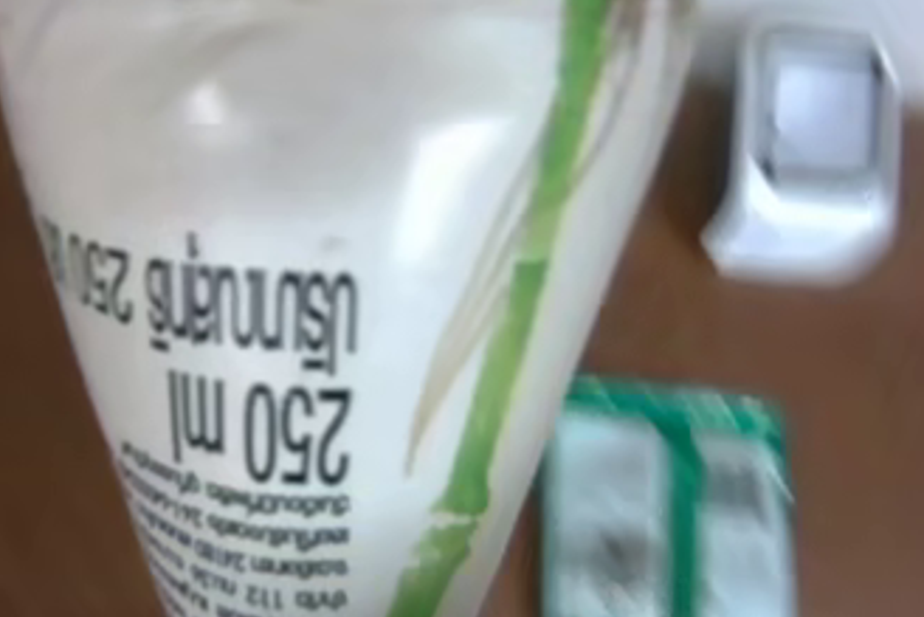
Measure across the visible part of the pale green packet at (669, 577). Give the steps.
Actual size ~ 13.4 cm
Edge pixels: (545, 577), (793, 577)
Size in the image = 793 - 545 = 248 px
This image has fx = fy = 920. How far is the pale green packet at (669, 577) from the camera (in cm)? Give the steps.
Distance = focal length * actual size / size in the image = 920 * 13.4 / 248 = 49.7 cm
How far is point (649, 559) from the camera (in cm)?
47.6
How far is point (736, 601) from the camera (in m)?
0.472
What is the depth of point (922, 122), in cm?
61.8
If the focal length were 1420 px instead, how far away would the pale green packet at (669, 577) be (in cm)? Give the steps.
Distance = focal length * actual size / size in the image = 1420 * 13.4 / 248 = 76.7 cm
